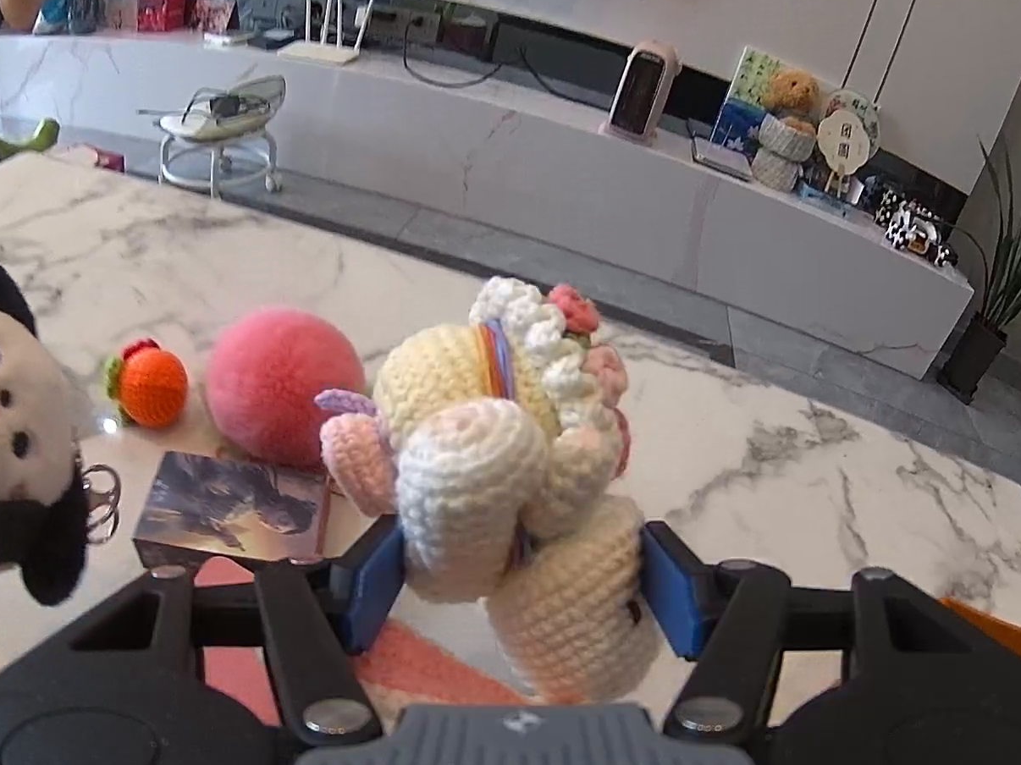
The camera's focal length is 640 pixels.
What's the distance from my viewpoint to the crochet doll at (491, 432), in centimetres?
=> approx. 10.6 centimetres
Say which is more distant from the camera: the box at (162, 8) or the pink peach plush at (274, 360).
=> the box
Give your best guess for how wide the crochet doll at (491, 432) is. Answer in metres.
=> approx. 0.051 metres
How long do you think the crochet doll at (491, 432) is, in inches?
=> approx. 3.4 inches
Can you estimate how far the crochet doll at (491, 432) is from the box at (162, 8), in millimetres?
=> approx. 2060 millimetres
